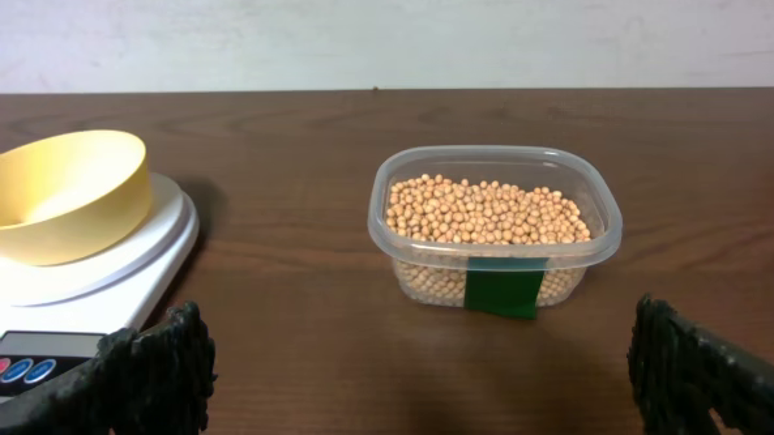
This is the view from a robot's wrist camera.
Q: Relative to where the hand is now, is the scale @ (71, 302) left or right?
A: left
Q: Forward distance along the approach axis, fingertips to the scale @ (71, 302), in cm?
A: 15.3
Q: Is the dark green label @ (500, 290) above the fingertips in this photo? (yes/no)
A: yes
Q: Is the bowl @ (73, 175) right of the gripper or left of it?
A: left
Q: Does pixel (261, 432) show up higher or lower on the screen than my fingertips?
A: lower
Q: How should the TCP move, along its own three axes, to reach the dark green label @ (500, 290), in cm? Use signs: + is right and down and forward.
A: (5.6, 9.8, 15.4)
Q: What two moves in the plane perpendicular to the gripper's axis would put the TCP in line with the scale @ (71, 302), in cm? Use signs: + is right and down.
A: (-23.0, 10.9)
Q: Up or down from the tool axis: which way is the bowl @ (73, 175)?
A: down
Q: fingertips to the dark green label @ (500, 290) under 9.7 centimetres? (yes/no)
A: no
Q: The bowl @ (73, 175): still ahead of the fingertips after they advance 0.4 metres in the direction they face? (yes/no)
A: no
